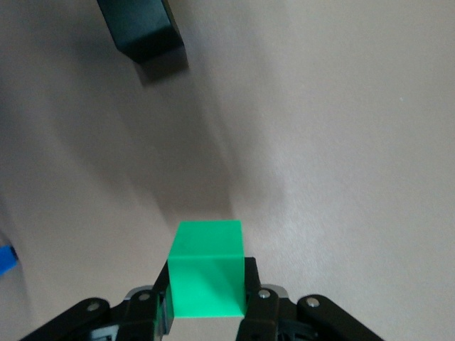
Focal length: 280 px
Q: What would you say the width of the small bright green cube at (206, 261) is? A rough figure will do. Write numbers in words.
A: three centimetres
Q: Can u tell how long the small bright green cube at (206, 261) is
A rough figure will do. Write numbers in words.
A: five centimetres
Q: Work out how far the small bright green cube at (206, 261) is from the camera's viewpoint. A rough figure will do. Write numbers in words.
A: twelve centimetres
